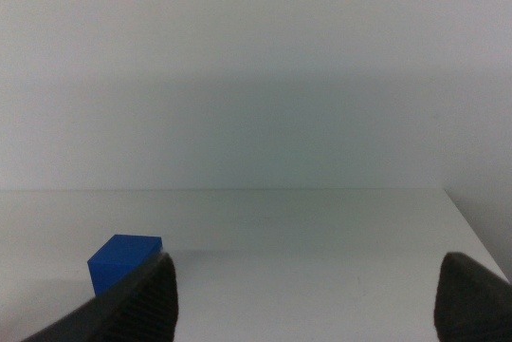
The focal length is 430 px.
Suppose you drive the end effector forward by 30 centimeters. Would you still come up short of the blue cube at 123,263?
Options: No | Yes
No
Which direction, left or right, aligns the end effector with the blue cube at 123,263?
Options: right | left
left
